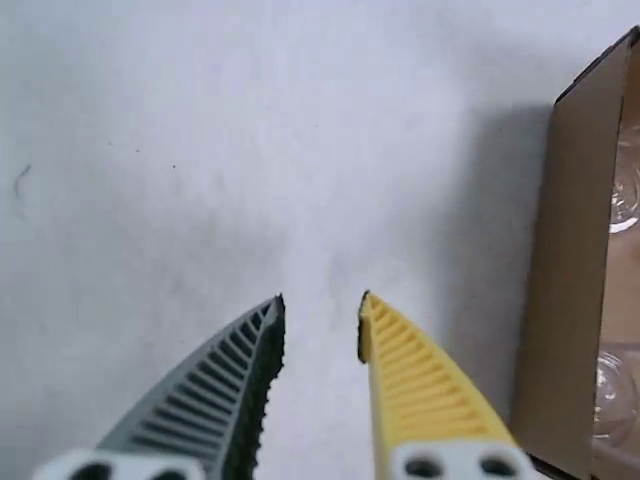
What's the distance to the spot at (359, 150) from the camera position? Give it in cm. 19.0 centimetres
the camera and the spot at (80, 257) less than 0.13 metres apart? no
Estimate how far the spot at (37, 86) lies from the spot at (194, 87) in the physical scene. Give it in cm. 6.5 centimetres
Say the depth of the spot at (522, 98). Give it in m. 0.198 metres
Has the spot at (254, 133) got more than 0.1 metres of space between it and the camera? yes
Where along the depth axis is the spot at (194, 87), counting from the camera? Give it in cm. 19.4 centimetres
